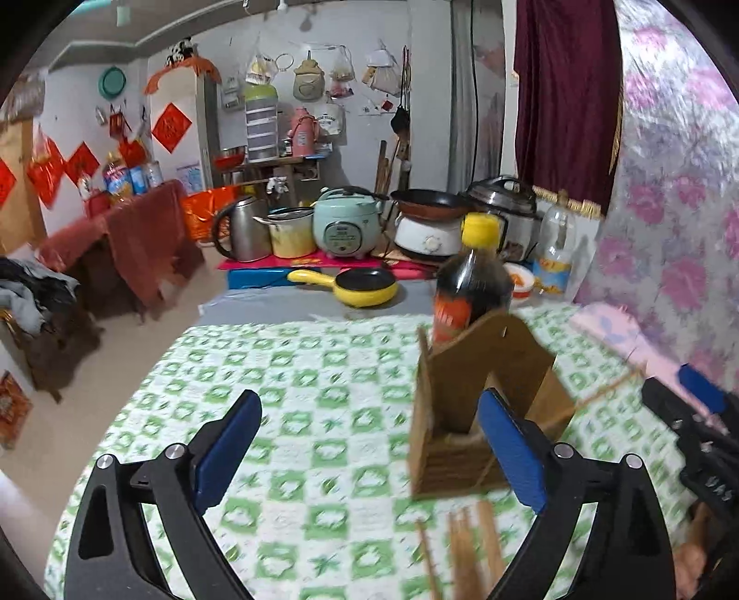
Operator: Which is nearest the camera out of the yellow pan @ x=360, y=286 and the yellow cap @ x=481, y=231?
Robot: the yellow cap
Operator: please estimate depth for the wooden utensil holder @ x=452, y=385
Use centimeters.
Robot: 25 centimetres
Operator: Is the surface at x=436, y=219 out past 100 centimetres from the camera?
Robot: no
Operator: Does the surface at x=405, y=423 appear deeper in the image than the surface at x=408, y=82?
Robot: no
